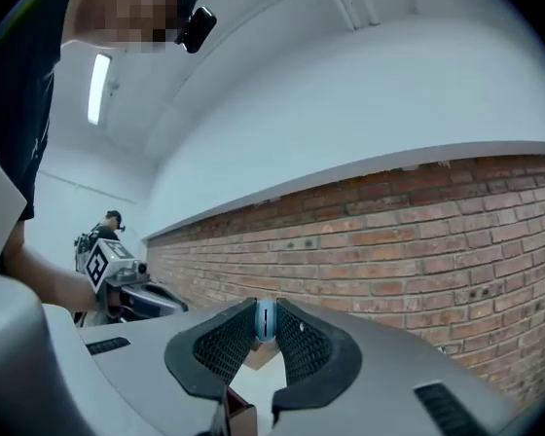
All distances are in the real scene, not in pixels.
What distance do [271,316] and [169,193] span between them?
6.071 ft

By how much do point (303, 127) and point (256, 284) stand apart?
0.766m

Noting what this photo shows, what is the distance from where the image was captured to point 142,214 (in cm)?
225.6

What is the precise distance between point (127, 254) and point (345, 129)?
72.4 cm

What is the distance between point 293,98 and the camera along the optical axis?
0.702 m

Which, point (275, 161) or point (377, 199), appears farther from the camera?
point (275, 161)

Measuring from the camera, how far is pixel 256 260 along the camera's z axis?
0.711 m

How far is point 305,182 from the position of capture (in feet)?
1.860

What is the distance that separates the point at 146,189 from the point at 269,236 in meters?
3.111

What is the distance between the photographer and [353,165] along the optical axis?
0.456 m

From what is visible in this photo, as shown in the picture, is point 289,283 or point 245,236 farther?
point 245,236

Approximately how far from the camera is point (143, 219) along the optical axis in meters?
2.249

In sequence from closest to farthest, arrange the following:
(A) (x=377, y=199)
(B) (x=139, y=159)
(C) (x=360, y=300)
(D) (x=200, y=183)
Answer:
1. (C) (x=360, y=300)
2. (A) (x=377, y=199)
3. (D) (x=200, y=183)
4. (B) (x=139, y=159)

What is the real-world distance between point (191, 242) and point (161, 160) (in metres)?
2.620

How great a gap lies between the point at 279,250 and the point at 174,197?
4.191 feet

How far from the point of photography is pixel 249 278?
0.700 metres

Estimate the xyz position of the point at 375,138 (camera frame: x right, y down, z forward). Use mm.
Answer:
(345, -269, 413)

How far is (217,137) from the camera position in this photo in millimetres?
1080

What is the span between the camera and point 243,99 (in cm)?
104.2

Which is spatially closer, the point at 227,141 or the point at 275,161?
the point at 275,161

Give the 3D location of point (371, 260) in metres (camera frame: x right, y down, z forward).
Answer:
(0.340, 0.140, 0.443)

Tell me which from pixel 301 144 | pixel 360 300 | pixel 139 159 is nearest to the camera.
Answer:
pixel 360 300

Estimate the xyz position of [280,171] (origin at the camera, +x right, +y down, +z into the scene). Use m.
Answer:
(0.035, -0.192, 0.599)
